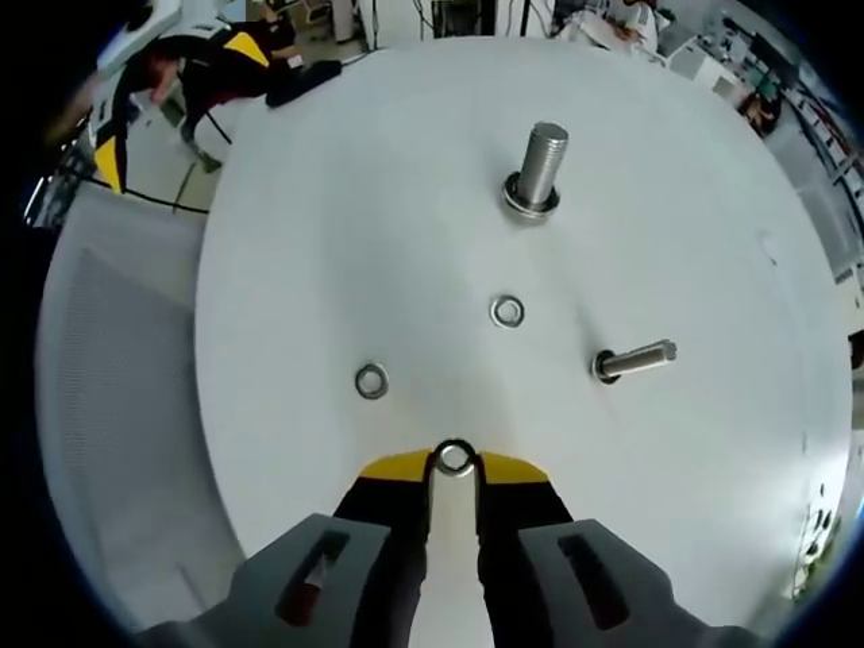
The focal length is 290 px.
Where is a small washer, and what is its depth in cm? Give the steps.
Location: (505, 309)
Endpoints: (490, 311), (524, 311)
Size in the image = 524 − 490 = 34 px
True size ≈ 1.9 cm
Distance from the camera = focal length × true size / size in the image = 290 × 1.9 / 34 = 16.2 cm
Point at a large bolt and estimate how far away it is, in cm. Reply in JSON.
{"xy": [529, 188], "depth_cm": 14.1}
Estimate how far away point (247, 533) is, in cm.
12.5
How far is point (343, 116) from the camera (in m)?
0.211
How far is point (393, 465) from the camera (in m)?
0.090
